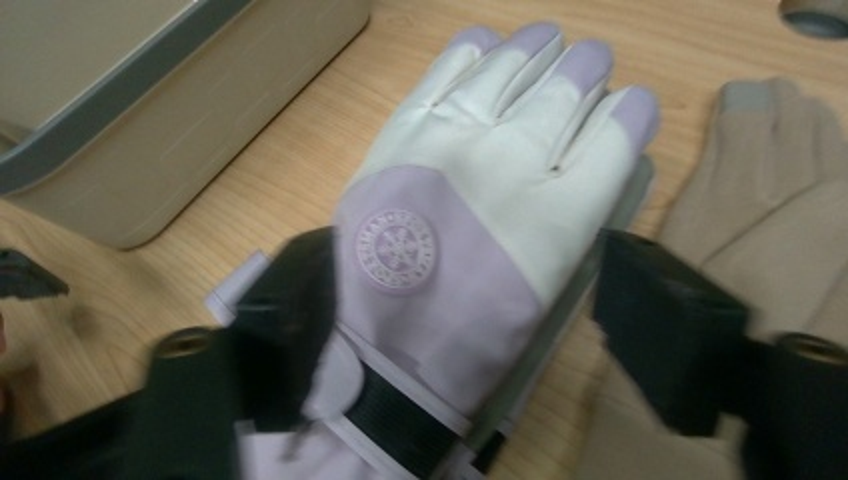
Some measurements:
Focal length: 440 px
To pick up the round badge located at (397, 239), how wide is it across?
approximately 2.6 cm
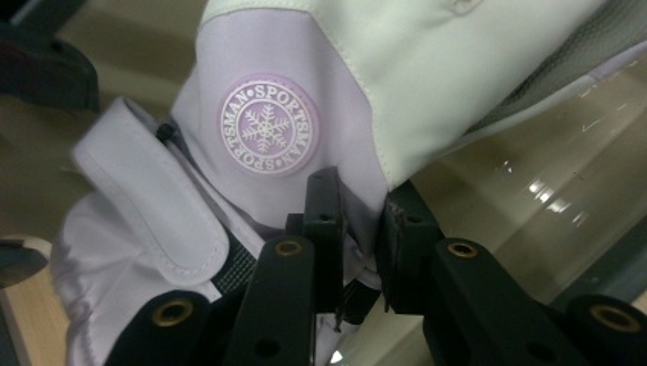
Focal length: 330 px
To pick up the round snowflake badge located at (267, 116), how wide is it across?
approximately 2.4 cm
